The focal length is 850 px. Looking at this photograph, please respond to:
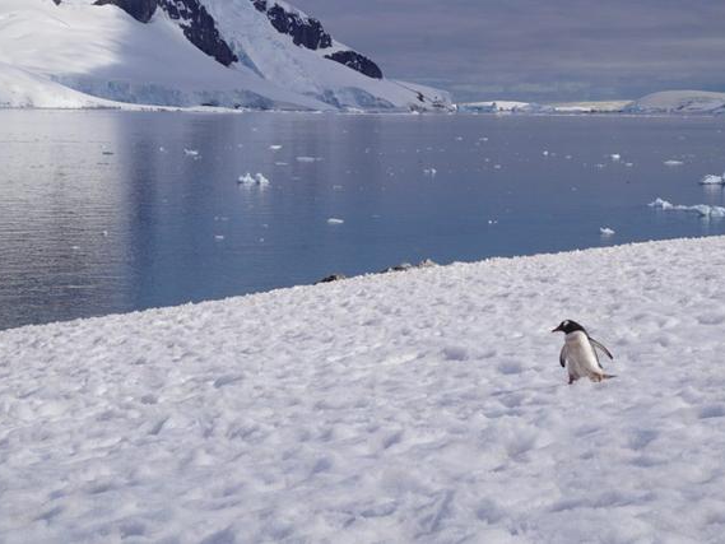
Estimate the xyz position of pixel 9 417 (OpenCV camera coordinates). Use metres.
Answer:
(-4.48, 1.84, 10.90)

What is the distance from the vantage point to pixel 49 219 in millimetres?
47120

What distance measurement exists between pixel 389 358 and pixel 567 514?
20.2 feet

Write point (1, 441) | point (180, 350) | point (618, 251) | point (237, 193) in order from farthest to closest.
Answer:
1. point (237, 193)
2. point (618, 251)
3. point (180, 350)
4. point (1, 441)

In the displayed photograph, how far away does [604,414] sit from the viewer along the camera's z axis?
24.7 feet

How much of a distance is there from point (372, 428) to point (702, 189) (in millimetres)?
64678

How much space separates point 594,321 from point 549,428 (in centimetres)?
543

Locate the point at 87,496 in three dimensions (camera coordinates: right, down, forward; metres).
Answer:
(-2.34, 1.91, 7.30)

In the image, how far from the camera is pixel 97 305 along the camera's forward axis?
30511 mm

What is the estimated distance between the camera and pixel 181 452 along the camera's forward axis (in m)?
8.33

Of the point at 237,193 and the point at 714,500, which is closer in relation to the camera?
the point at 714,500

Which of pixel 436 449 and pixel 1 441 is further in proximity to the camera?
pixel 1 441

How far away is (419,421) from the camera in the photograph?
8.26 m

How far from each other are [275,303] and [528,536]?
13498 millimetres

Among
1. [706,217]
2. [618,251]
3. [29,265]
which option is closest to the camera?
[618,251]

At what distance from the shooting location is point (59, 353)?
48.3 ft

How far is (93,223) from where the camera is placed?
47082 millimetres

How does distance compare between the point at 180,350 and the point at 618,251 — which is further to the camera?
the point at 618,251

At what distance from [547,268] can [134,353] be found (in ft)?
33.4

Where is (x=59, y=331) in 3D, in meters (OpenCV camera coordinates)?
(-6.17, 1.22, 17.44)

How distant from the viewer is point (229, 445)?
27.5ft

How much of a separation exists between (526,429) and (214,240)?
122 feet

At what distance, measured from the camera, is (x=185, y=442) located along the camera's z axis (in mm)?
8709
